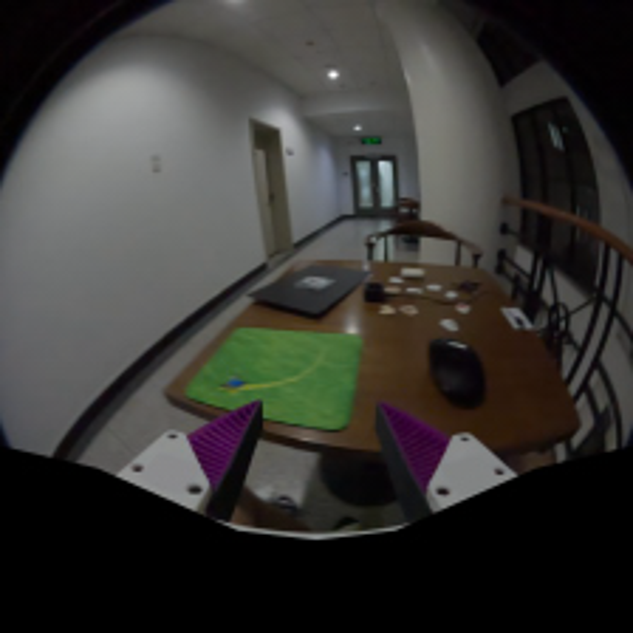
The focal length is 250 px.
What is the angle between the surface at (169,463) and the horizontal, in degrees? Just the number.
26

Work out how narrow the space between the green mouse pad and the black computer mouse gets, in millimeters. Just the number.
104

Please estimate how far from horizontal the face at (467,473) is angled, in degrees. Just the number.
25

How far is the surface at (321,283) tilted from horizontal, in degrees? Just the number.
3

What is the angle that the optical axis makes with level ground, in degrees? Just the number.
29

